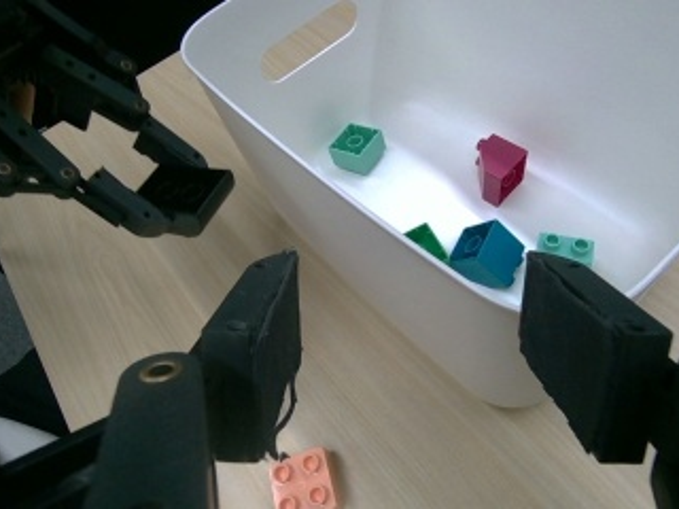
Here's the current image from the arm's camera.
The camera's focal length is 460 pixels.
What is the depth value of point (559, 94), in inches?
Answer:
I'd say 11.3 in.
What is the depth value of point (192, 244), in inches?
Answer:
I'd say 14.6 in.
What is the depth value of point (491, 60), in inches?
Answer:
I'd say 12.3 in.
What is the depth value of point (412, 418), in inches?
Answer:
I'd say 10.5 in.
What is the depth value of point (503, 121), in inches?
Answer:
I'd say 13.3 in.
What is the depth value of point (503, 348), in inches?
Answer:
I'd say 6.5 in.
